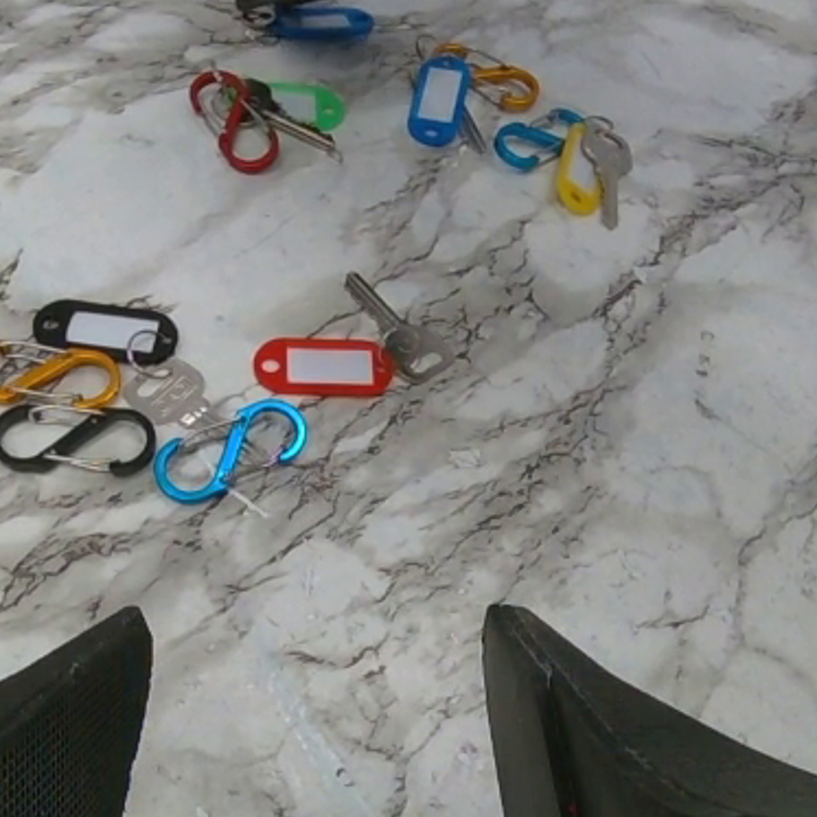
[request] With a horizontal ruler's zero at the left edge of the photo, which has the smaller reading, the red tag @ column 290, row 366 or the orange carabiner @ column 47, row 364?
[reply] The orange carabiner.
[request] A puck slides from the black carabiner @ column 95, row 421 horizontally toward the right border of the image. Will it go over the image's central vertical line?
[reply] Yes.
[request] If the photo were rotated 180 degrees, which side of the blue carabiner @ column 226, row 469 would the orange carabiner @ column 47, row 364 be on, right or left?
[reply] Right.
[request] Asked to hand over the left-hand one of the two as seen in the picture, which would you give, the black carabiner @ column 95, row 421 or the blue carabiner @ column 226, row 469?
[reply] The black carabiner.
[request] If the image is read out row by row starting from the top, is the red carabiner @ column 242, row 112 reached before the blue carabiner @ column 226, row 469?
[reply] Yes.
